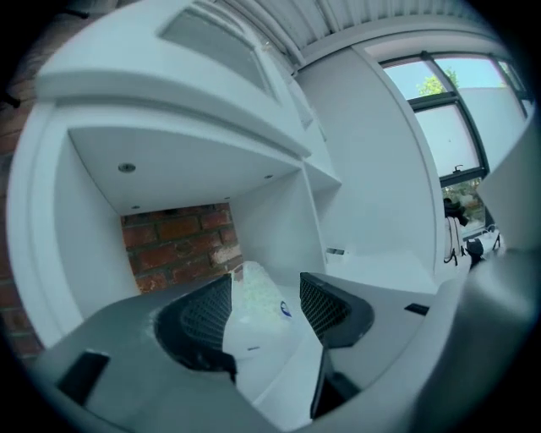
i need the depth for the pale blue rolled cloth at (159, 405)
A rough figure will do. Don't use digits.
not in view
